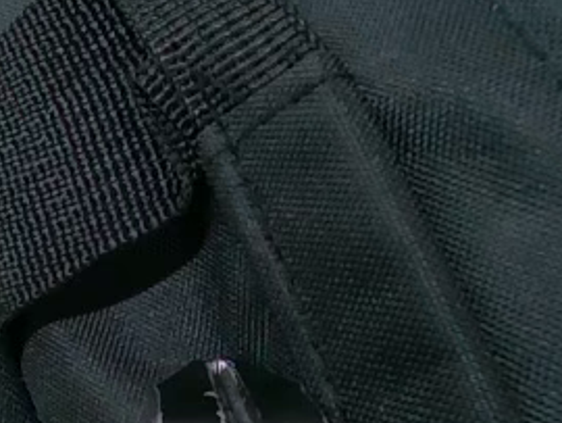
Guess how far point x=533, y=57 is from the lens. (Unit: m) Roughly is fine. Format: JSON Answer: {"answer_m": 0.11}
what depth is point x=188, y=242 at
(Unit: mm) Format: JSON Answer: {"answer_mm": 103}
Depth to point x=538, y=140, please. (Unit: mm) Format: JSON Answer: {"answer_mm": 99}
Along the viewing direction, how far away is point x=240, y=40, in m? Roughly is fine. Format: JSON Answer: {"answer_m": 0.11}
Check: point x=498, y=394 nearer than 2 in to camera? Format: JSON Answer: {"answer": false}
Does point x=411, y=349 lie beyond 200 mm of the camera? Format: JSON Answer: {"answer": false}
